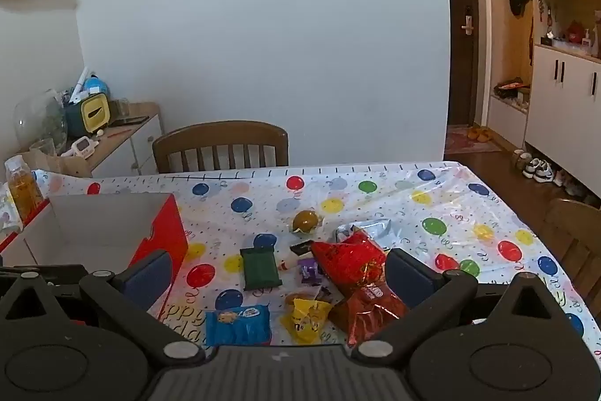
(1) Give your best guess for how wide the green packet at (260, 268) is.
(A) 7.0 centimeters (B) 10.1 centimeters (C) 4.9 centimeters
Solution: C
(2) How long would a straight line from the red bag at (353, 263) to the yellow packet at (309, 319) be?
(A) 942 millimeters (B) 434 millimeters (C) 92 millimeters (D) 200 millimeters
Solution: C
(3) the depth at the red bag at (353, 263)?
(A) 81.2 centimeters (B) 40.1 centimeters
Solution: B
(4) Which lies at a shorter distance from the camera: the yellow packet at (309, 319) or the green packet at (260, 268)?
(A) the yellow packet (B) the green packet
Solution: A
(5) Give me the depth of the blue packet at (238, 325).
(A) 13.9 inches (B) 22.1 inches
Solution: A
